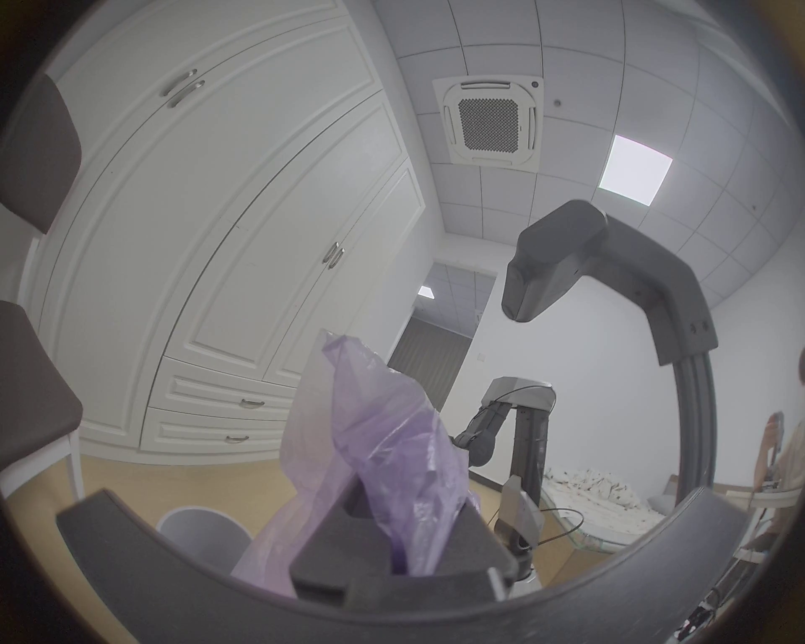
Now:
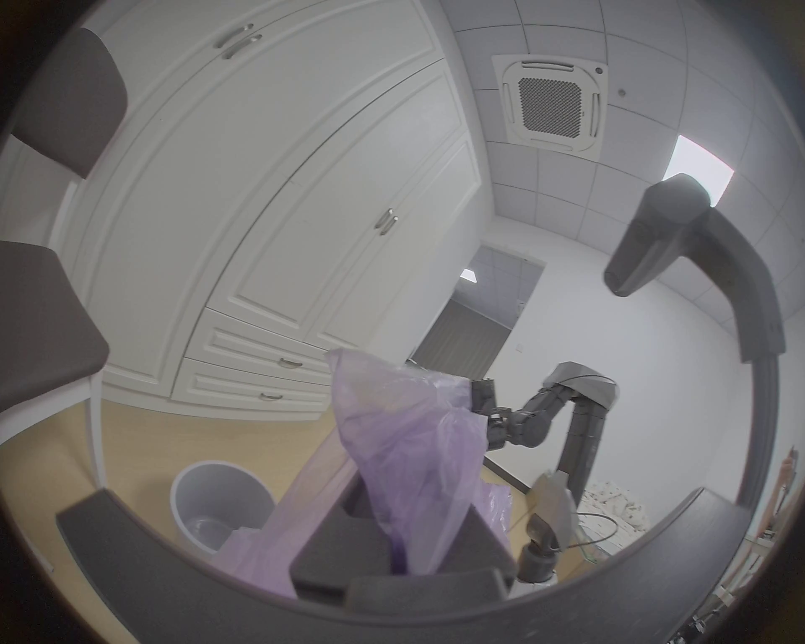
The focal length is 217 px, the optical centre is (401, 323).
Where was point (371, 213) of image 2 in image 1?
[318, 248]
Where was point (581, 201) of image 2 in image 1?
[524, 212]
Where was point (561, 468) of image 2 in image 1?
[514, 472]
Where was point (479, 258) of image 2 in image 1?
[434, 275]
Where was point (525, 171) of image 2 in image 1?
[469, 189]
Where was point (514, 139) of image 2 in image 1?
[456, 159]
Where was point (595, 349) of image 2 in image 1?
[554, 348]
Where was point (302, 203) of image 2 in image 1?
[248, 245]
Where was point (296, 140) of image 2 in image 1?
[238, 184]
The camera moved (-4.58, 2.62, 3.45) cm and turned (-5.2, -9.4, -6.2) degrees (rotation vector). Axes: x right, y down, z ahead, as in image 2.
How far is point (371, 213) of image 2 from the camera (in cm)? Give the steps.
In image 1: (318, 248)
Lens distortion: too large to triangulate
Depth by eye: about 78.1 cm
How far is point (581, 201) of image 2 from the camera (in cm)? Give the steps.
In image 1: (524, 212)
Lens distortion: too large to triangulate
Depth by eye: about 168.1 cm
